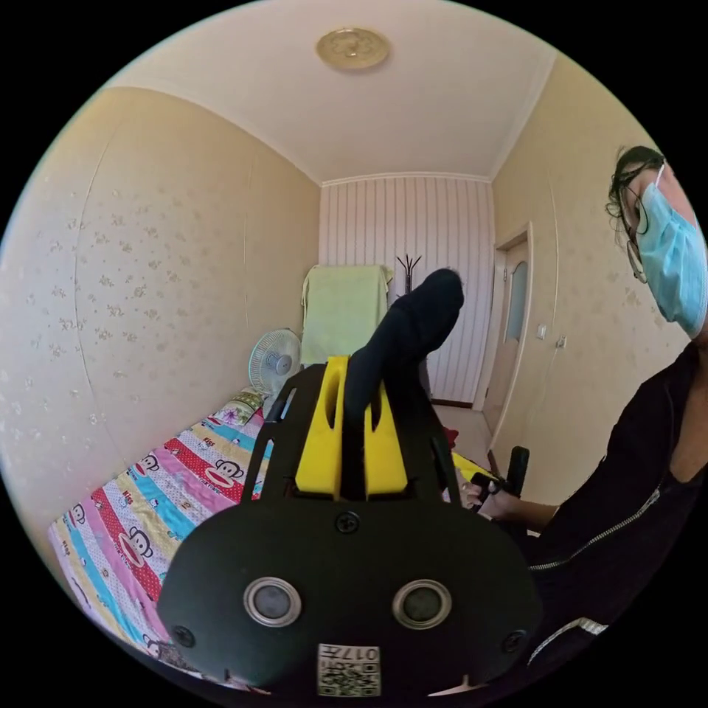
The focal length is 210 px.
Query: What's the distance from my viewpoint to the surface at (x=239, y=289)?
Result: roughly 1.62 m
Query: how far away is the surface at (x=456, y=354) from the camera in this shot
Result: roughly 2.69 m
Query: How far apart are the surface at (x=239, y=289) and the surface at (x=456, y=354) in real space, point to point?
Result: roughly 2.71 m
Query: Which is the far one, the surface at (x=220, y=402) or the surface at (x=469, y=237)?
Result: the surface at (x=469, y=237)
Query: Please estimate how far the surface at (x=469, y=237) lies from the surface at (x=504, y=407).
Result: roughly 2.12 m
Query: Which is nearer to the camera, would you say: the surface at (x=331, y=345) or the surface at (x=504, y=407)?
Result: the surface at (x=504, y=407)
